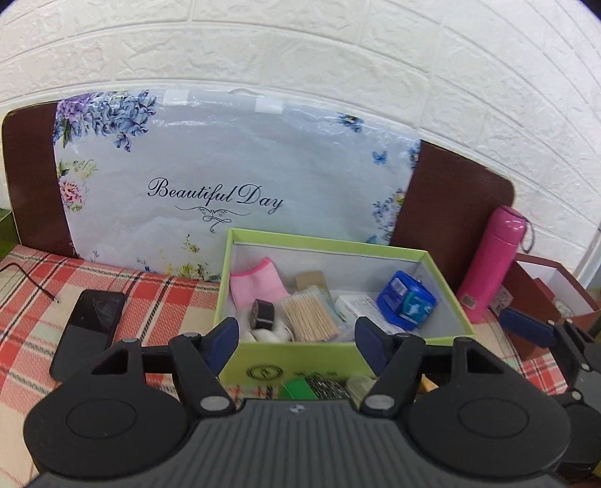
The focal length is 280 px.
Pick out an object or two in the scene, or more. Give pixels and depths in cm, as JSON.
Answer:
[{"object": "rectangular green cardboard box", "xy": [300, 360], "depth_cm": 24.1}]

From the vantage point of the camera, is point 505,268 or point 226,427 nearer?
point 226,427

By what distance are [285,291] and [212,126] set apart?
0.225m

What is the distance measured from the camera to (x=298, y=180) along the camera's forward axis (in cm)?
32.5

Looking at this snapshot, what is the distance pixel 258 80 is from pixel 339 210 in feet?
0.622

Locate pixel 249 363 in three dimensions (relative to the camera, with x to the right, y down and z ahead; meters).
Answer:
(-0.043, 0.100, 0.239)

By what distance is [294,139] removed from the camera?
0.973 feet

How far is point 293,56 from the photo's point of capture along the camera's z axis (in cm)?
26.1

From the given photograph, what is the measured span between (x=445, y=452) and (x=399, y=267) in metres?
0.372

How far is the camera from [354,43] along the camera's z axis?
0.827 feet

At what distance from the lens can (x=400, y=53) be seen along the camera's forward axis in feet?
0.844

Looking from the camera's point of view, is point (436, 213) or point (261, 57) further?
point (436, 213)

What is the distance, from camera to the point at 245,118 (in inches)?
11.00

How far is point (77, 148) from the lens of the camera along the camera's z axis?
10.45 inches

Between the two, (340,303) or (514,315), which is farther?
(340,303)

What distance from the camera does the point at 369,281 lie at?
1.313 ft

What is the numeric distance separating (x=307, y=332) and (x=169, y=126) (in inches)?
11.04

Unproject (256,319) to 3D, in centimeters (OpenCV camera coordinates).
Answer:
(-4.4, 7.1, 29.4)
